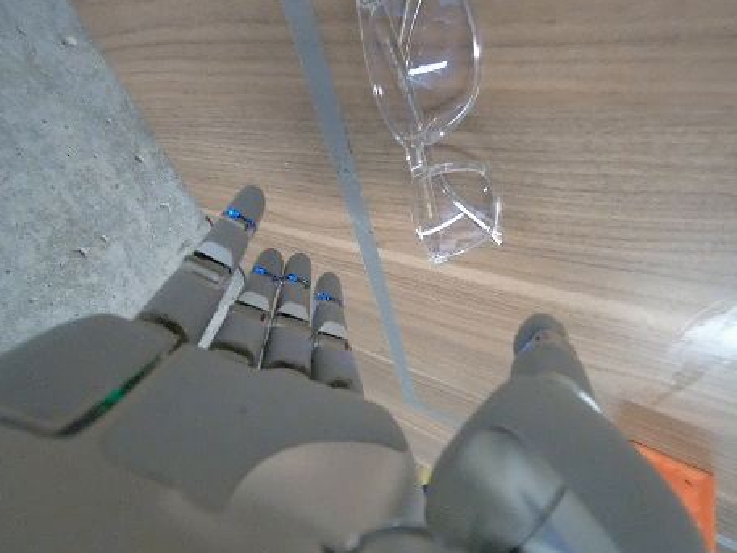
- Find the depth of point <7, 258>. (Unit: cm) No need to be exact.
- 27 centimeters.
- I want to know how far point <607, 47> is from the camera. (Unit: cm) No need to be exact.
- 14 centimeters.
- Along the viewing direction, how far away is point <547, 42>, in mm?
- 149 millimeters.
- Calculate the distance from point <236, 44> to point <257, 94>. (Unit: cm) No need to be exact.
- 3 centimeters.
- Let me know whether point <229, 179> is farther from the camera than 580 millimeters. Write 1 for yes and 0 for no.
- 0
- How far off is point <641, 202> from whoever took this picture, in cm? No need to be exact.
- 17 centimeters.
